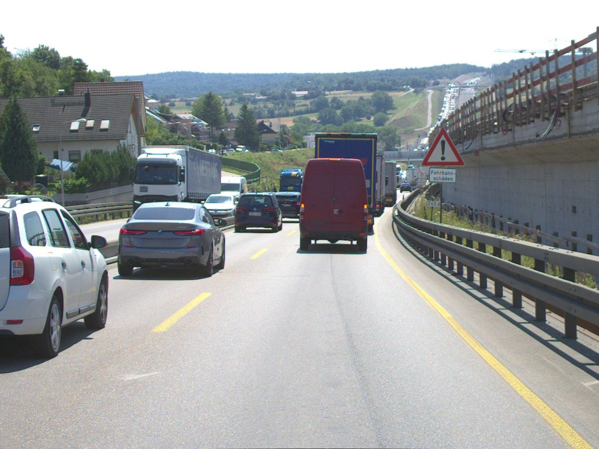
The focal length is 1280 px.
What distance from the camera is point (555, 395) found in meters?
10.1

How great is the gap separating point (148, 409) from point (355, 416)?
60.4 inches

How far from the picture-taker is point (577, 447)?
7901 mm

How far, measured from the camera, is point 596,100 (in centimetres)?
2962

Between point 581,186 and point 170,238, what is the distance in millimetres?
18302

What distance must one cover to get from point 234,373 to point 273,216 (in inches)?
1618

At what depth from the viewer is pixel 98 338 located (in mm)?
13927

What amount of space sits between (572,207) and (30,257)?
30526mm

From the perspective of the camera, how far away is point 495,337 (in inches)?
563

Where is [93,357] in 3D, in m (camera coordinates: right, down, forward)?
(-1.99, 1.27, 12.40)

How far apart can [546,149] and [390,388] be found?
101 ft

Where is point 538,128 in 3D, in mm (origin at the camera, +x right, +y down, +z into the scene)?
(7328, -2910, 39161)

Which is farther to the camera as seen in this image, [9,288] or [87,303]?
[87,303]

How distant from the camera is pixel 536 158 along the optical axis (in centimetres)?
4535

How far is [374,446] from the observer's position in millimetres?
7880

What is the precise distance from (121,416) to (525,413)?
9.29 ft

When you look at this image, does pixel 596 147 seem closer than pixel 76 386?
No

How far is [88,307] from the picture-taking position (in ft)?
44.4

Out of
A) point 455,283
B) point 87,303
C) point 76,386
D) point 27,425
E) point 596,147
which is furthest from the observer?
point 596,147

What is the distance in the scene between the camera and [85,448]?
26.1 ft

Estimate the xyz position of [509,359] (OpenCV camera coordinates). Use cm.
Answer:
(203, 130, 1241)

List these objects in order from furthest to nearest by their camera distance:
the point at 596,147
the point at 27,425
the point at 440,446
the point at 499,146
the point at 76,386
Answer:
1. the point at 499,146
2. the point at 596,147
3. the point at 76,386
4. the point at 27,425
5. the point at 440,446
